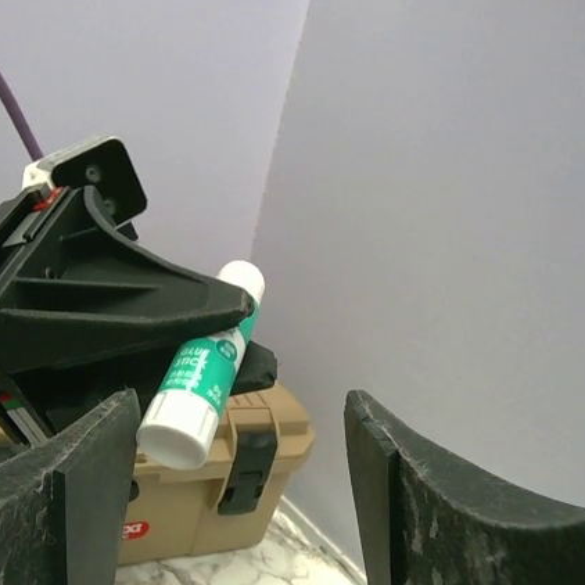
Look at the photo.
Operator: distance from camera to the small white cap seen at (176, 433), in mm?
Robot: 138 mm
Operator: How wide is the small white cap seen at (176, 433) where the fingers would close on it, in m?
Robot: 0.019 m
